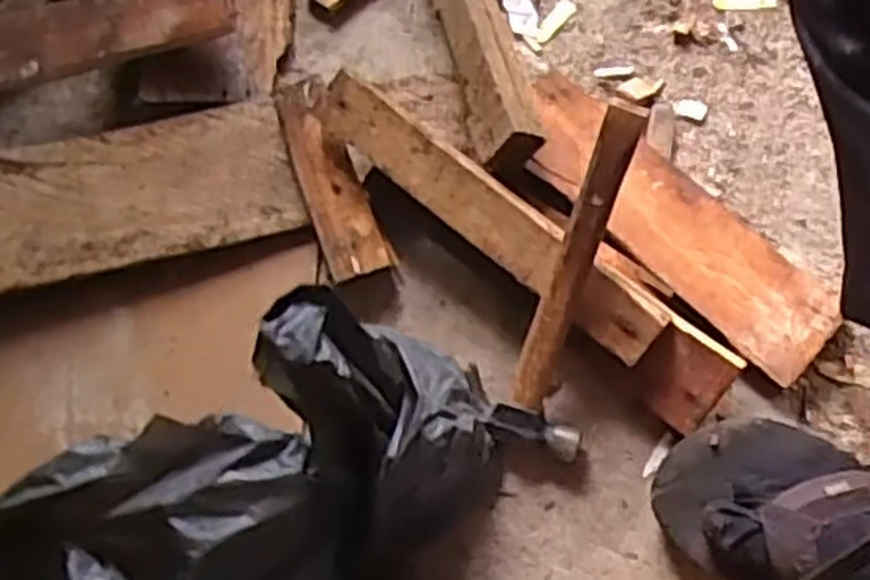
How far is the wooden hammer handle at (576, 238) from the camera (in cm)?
61.9
